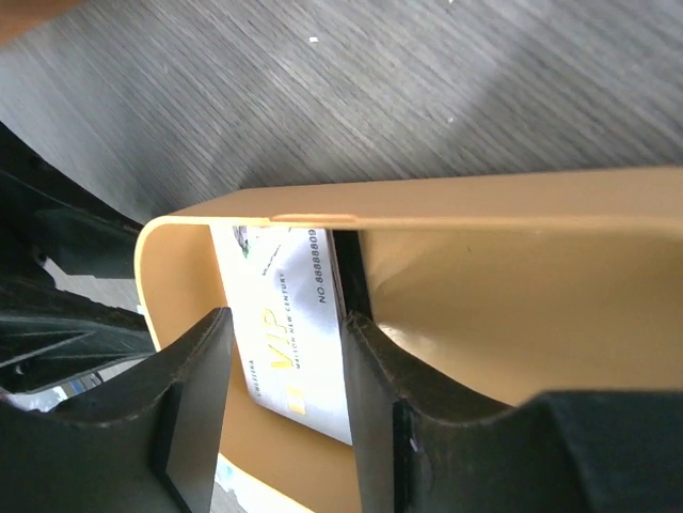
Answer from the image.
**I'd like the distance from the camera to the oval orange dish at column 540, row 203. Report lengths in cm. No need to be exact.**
9

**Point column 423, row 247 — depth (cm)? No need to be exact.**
13

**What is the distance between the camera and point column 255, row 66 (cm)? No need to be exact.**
15

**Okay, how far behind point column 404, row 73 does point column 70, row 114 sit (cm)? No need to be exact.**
12

